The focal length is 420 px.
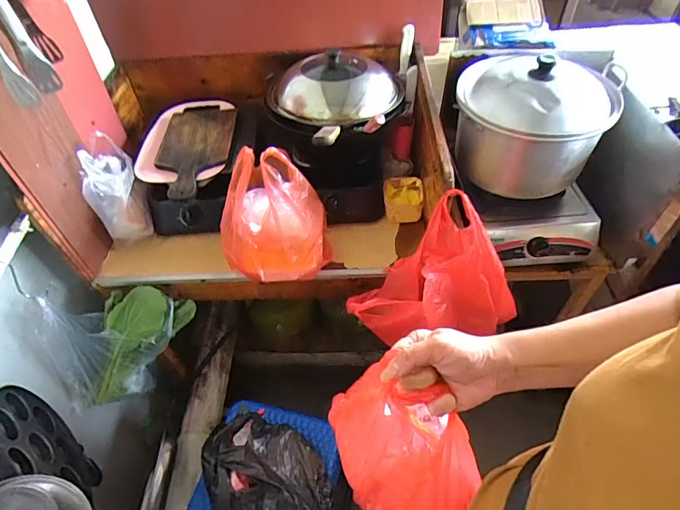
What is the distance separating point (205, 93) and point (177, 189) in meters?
0.474

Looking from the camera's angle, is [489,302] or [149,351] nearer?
[489,302]

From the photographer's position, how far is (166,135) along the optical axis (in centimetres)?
105.8

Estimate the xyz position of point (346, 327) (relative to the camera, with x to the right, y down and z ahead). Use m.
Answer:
(0.023, 0.273, 1.556)

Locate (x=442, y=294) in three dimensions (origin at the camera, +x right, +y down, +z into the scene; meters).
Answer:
(0.210, 0.081, 0.855)

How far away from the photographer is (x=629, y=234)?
93.1 centimetres

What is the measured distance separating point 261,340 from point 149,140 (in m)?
0.813

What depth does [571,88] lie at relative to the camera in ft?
2.727

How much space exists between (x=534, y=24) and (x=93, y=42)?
4.224 feet

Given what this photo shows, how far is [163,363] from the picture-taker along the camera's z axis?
1.457 m

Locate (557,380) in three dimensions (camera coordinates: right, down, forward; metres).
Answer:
(0.220, 0.127, 0.422)

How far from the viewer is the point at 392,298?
0.897 metres

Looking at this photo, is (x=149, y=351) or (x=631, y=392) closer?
(x=631, y=392)

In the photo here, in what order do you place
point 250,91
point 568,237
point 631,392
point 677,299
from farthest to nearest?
point 250,91 > point 568,237 > point 677,299 > point 631,392

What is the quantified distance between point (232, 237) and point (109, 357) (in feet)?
1.495

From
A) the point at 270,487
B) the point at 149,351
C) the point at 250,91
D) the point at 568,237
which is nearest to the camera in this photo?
the point at 270,487

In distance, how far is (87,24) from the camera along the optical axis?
112.0cm

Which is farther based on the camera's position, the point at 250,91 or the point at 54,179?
the point at 250,91

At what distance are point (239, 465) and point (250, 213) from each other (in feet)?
1.673

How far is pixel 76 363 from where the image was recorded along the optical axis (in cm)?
98.4

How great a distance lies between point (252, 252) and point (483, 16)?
112.1 centimetres

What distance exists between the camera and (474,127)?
2.899 feet

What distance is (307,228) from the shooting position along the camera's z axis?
88.5cm
